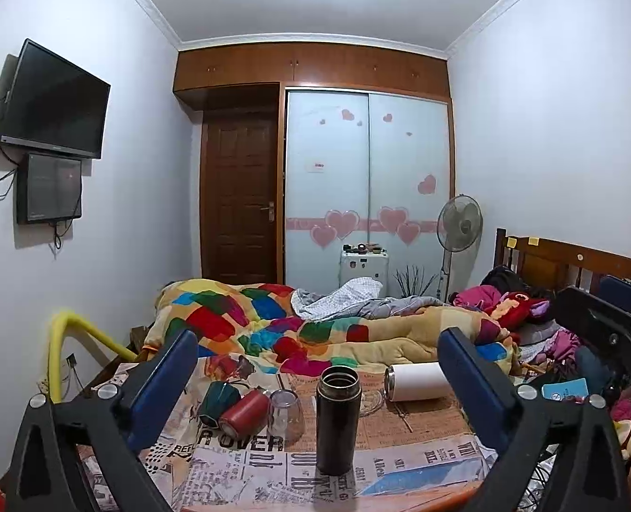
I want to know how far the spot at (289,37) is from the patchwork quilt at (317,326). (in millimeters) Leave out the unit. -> 2391
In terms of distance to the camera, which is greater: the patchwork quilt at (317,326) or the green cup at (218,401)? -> patchwork quilt
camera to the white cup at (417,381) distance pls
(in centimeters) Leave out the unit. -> 53.4
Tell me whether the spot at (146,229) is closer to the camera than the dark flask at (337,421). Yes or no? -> No
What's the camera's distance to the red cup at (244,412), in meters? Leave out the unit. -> 0.475
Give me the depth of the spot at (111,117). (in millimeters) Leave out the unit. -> 1284
